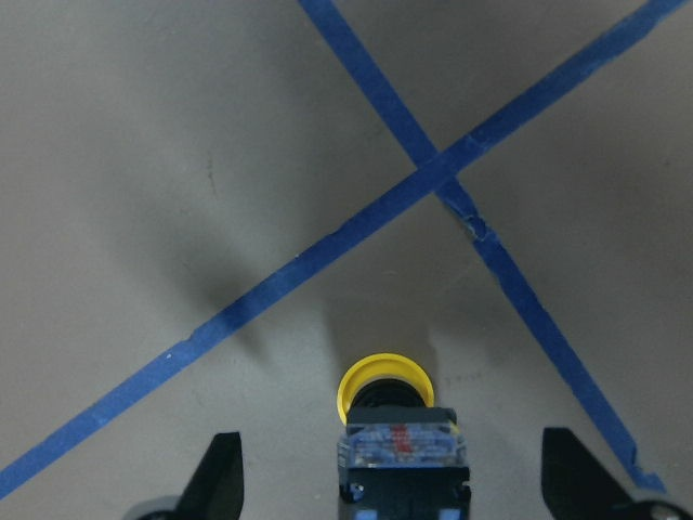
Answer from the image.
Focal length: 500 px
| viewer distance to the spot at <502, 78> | 0.190 m |
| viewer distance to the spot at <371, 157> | 0.194 m |
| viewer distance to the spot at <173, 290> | 0.201 m |
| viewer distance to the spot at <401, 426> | 0.154 m |
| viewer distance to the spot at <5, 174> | 0.193 m |
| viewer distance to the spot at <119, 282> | 0.200 m |
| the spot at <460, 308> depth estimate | 0.203 m |
